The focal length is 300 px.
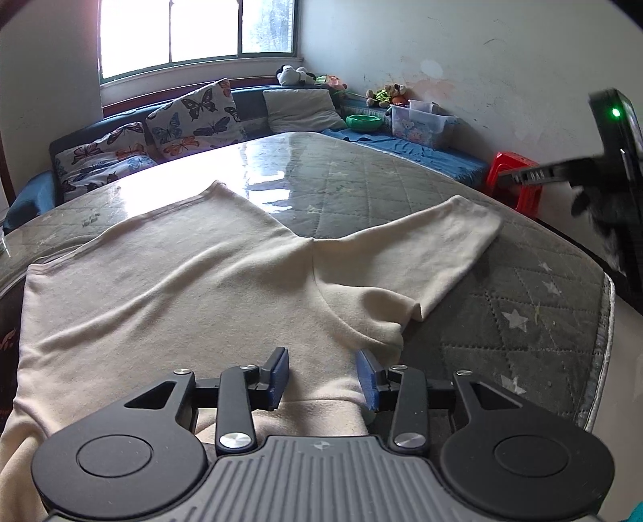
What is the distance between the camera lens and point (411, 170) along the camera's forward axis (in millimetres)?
456

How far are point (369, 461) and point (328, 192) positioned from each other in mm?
349

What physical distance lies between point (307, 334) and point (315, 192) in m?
0.231

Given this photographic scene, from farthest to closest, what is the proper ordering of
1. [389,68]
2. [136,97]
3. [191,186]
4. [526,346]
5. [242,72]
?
[242,72], [389,68], [136,97], [191,186], [526,346]

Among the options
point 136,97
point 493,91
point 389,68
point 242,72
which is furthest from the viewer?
point 242,72

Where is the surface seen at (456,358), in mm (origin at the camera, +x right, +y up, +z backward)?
(87, -49, -177)

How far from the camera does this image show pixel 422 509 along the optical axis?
0.129 feet

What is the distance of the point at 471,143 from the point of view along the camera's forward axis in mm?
1748

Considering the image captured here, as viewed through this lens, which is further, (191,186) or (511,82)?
(511,82)

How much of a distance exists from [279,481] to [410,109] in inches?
85.25

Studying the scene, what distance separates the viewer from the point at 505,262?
26.5cm

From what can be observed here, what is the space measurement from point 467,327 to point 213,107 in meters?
2.005

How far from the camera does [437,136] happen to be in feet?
5.600

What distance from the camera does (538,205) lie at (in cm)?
143.8

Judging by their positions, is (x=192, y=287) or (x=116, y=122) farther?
(x=116, y=122)

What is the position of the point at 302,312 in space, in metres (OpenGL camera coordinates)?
(-0.013, -0.020, -0.202)

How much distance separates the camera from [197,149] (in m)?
1.606

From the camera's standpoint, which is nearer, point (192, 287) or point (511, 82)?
point (192, 287)

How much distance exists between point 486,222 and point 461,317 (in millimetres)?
163

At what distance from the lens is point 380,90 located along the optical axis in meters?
2.024

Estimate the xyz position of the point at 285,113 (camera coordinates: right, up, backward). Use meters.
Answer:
(-0.272, 1.254, -1.947)

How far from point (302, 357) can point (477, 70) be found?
7.204 ft

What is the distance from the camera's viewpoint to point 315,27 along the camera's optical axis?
2186 mm
